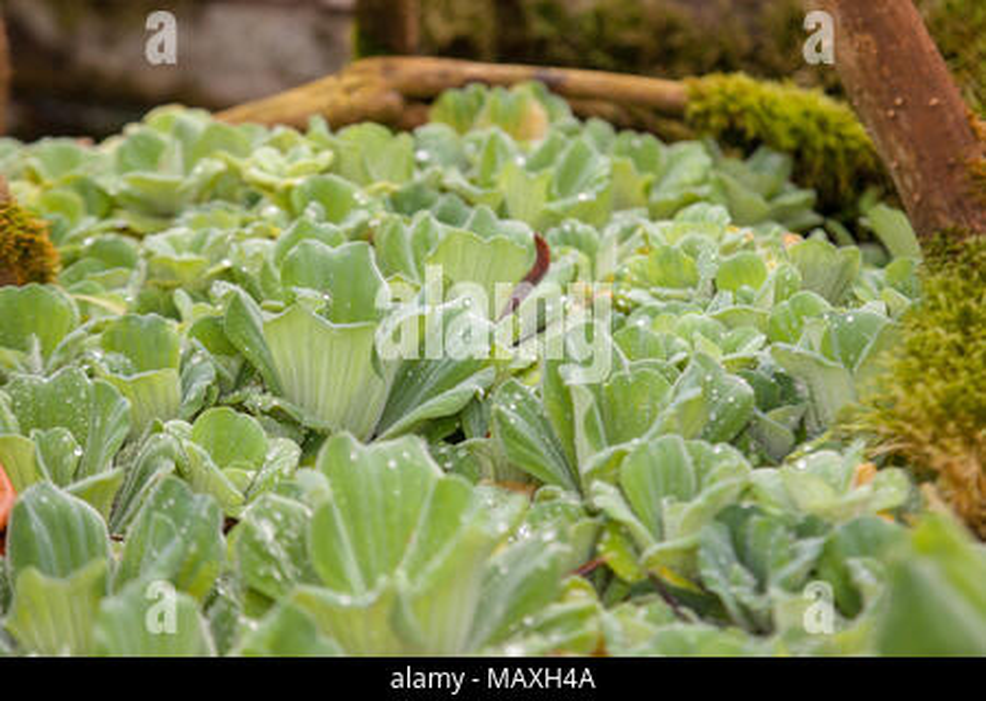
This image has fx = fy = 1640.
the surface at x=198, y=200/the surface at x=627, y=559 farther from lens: the surface at x=198, y=200
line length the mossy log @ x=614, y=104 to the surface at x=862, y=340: 0.49 m
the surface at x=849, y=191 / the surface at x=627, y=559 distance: 0.51 m
